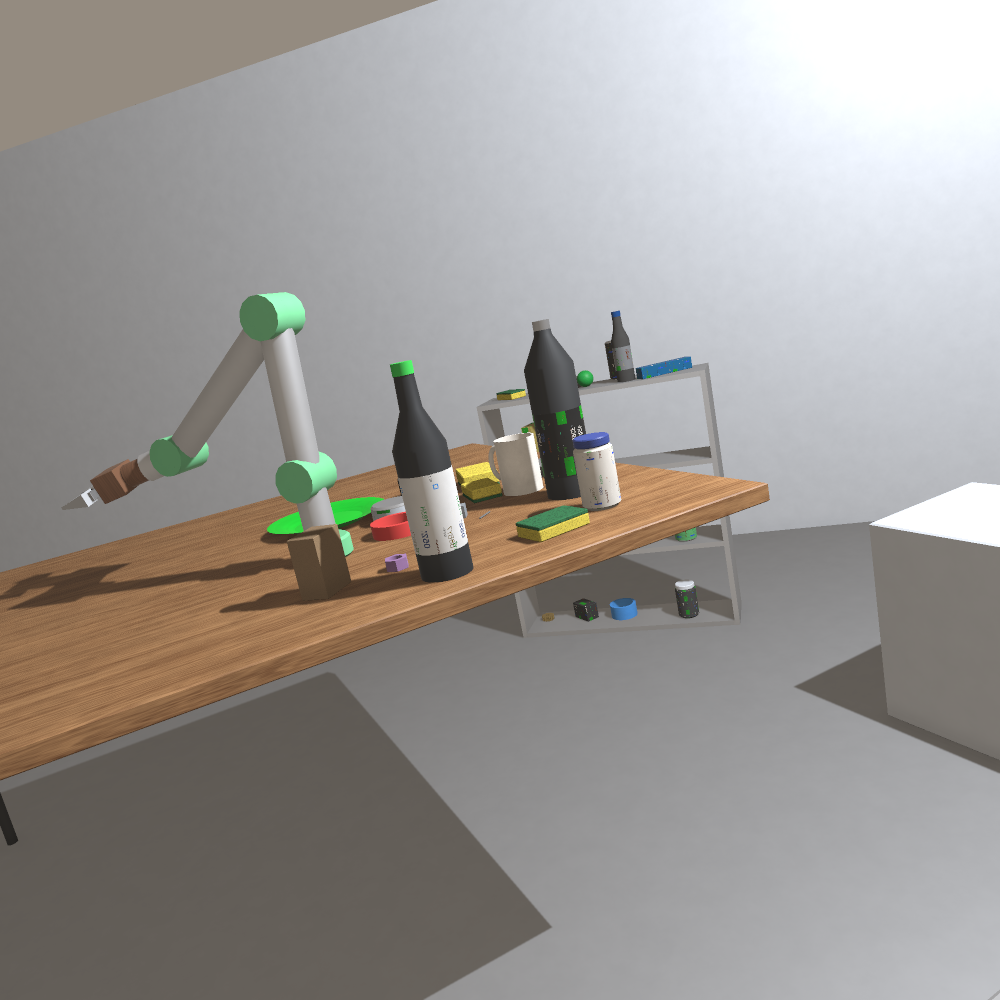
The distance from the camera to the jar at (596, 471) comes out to 1.3 m.
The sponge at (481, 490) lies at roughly 1.6 m from the camera.
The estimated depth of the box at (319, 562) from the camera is 1.1 m.
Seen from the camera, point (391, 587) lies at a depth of 1.1 m.
